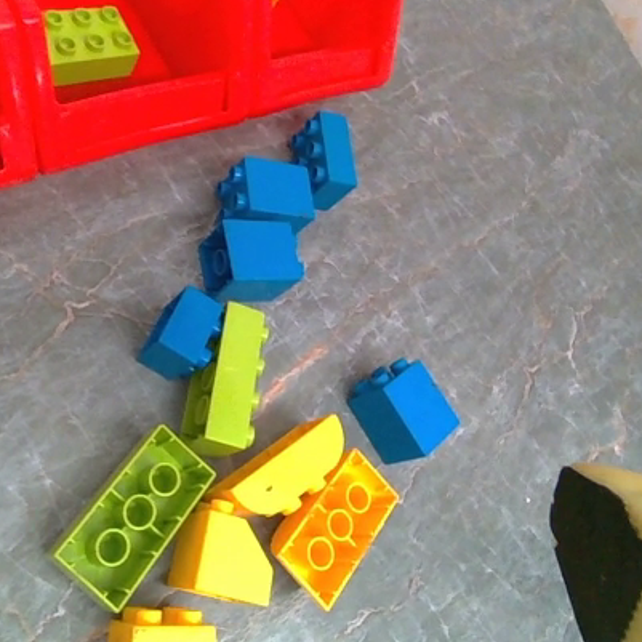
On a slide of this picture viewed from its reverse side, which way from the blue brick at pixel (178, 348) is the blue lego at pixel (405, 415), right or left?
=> left
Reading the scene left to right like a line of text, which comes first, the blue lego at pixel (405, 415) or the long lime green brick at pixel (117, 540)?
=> the long lime green brick
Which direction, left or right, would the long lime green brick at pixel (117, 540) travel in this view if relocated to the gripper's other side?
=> right
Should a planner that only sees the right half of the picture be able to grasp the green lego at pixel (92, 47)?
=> no
